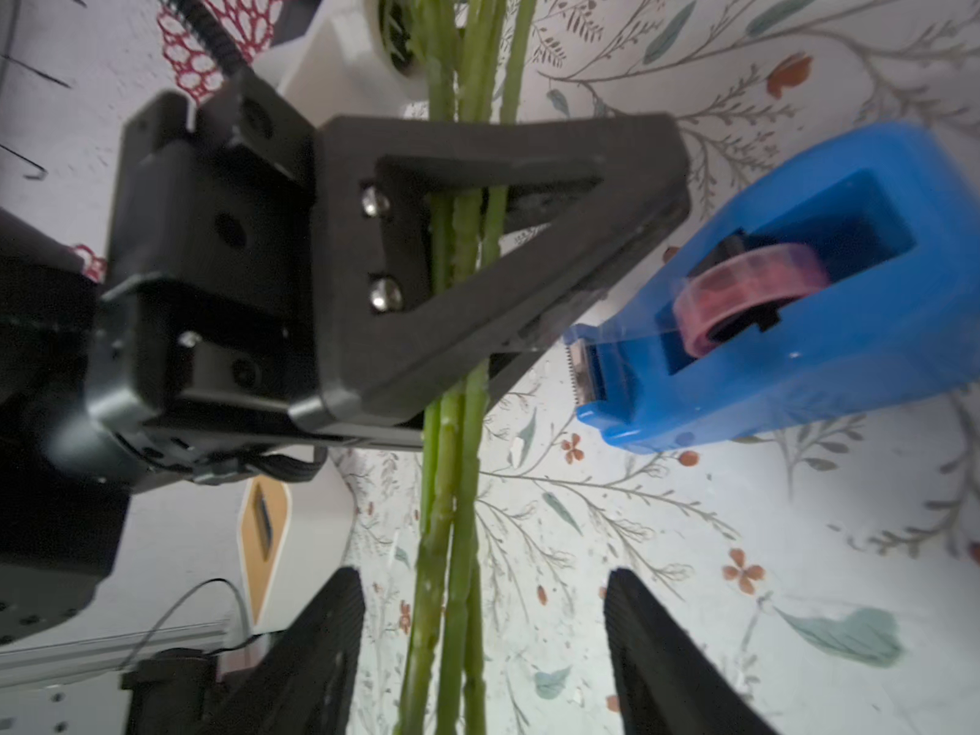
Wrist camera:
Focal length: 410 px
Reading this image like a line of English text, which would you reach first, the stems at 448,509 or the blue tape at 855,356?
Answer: the stems
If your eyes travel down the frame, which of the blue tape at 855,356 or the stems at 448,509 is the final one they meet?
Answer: the stems
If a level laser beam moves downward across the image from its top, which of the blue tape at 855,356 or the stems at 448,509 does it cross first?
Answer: the blue tape
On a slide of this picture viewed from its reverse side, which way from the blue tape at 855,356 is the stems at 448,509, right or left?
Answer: right
